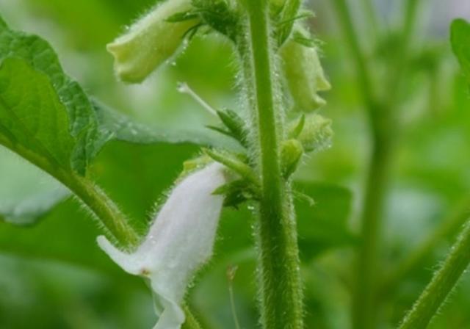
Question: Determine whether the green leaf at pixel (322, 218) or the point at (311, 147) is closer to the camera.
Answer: the point at (311, 147)

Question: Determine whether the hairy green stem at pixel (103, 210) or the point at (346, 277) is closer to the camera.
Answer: the hairy green stem at pixel (103, 210)

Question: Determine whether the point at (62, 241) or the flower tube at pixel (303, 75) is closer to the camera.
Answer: the flower tube at pixel (303, 75)

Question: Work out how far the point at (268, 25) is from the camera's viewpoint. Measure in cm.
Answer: 39.9 centimeters

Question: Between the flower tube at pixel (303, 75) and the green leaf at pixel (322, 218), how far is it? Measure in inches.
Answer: 5.2 inches

